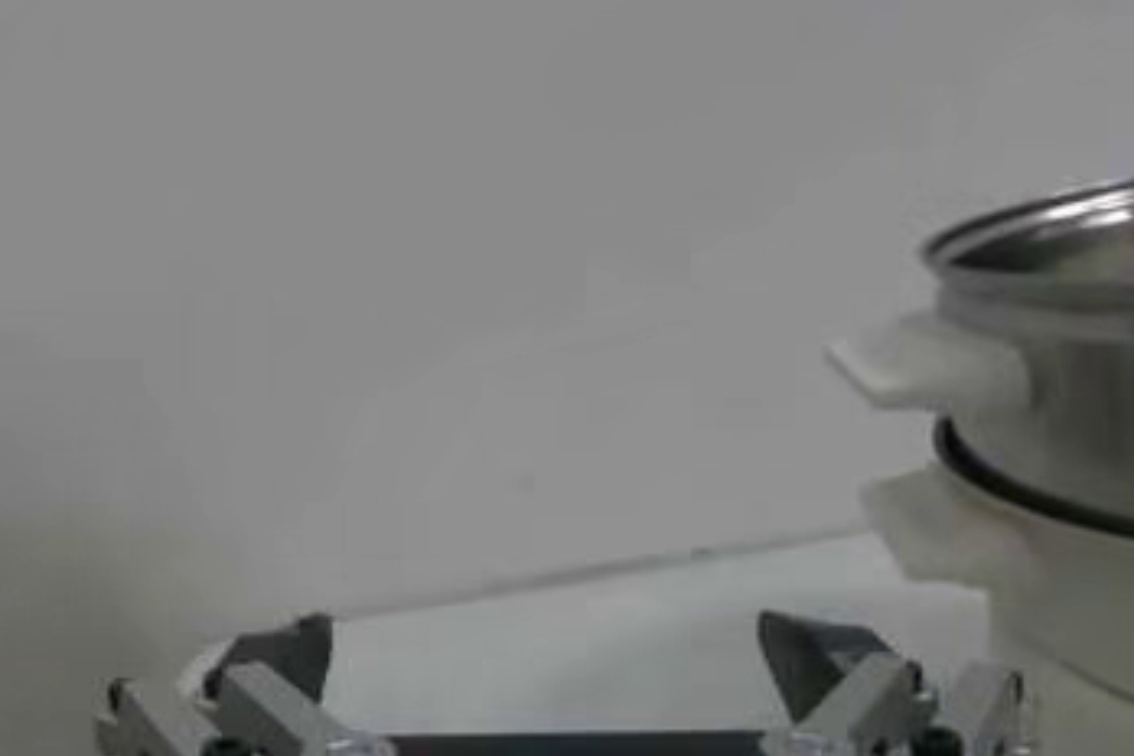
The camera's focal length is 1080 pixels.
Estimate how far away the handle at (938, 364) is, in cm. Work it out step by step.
True span ≈ 5.9 cm
Edges: (835, 364), (1024, 364)
Span in pixels = 1024 - 835 = 189 px
Distance = focal length · true span / span in pixels = 1080 · 5.9 / 189 = 33.7 cm
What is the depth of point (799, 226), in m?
0.671
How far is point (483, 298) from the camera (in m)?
0.690
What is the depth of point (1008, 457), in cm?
32.2
